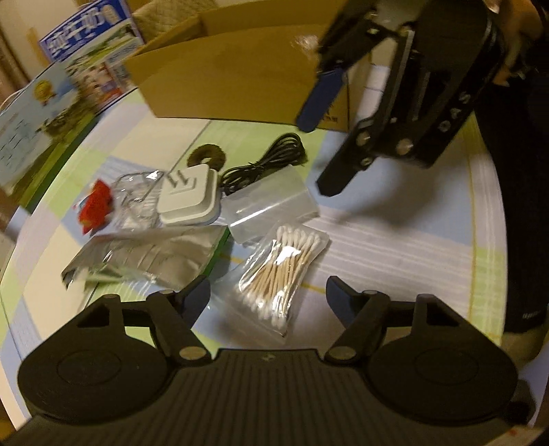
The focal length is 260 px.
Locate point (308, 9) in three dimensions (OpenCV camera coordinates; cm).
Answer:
(6.7, -34.4, 31.4)

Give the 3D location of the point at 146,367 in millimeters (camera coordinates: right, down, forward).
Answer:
(-30, 37, 50)

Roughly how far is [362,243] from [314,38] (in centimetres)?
18.7

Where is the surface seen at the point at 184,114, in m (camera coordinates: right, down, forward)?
(-0.132, -0.163, 0.365)

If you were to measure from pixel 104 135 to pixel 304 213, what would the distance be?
44.9cm

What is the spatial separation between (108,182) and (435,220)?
1.372 ft

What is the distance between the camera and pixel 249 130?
1.036ft

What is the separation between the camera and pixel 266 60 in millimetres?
229

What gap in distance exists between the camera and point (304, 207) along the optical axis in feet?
0.735

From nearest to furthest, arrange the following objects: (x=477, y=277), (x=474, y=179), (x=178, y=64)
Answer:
(x=477, y=277), (x=474, y=179), (x=178, y=64)

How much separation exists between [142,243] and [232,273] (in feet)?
0.260

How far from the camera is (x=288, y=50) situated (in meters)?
0.210

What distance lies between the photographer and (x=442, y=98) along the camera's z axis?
73 millimetres

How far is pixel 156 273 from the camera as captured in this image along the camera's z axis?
0.565 ft

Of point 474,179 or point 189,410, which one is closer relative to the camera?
point 189,410

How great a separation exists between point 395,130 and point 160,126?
0.386 metres

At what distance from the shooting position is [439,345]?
0.054 metres

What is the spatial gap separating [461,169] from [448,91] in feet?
0.664

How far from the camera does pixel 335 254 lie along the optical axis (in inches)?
7.90

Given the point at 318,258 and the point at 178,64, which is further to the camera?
the point at 178,64

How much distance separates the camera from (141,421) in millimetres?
34

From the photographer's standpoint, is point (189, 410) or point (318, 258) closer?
point (189, 410)

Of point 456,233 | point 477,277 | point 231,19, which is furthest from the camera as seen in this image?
point 231,19
